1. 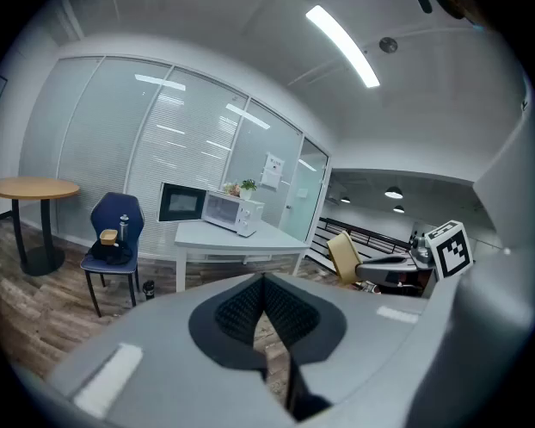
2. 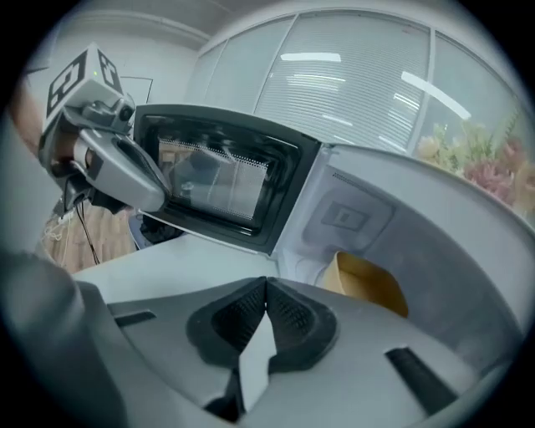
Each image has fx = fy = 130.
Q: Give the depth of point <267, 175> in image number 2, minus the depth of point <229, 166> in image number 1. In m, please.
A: -1.37
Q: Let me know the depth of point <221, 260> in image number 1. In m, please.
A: 1.77
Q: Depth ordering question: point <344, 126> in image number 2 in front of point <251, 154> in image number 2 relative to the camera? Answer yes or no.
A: no
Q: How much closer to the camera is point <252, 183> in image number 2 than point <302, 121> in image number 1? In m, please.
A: 1.84
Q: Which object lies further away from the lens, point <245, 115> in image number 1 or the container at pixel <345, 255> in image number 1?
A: point <245, 115> in image number 1
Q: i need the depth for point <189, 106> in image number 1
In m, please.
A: 1.10
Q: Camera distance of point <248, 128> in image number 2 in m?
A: 0.15
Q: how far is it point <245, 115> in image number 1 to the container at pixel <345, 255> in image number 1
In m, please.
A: 1.97
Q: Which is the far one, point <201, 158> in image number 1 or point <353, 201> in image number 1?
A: point <353, 201> in image number 1
